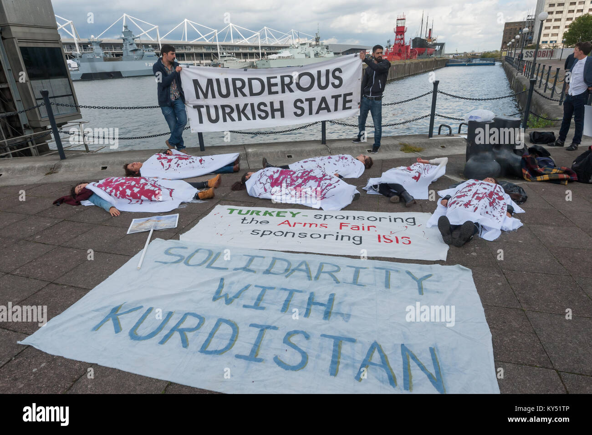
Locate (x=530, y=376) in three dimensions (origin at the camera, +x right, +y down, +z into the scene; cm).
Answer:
(154, 104, 226)

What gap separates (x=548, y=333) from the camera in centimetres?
262

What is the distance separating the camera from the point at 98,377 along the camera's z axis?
2.37 metres

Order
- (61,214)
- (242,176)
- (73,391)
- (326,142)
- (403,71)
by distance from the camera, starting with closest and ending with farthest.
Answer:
(73,391) < (61,214) < (242,176) < (326,142) < (403,71)

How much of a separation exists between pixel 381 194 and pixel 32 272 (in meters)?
4.61

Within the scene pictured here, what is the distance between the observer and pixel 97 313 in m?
2.97

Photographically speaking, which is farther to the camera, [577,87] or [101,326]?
[577,87]

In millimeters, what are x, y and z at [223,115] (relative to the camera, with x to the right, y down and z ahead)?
(-1611, -2267, 7707)

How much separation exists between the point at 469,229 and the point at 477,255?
30 cm

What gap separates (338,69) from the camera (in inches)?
298

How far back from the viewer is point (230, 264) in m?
3.60

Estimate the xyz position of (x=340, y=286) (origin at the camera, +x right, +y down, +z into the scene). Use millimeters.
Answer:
(409, 634, 3184)

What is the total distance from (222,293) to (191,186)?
3029mm

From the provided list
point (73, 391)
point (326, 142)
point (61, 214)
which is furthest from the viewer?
point (326, 142)

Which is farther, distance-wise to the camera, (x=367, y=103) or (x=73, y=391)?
(x=367, y=103)

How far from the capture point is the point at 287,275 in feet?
11.1

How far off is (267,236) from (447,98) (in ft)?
96.3

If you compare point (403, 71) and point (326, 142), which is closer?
point (326, 142)

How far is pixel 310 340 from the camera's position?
2570 millimetres

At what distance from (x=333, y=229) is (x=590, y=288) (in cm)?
254

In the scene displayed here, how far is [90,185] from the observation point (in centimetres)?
534

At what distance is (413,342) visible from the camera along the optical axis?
2520mm

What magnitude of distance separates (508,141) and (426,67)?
268 feet
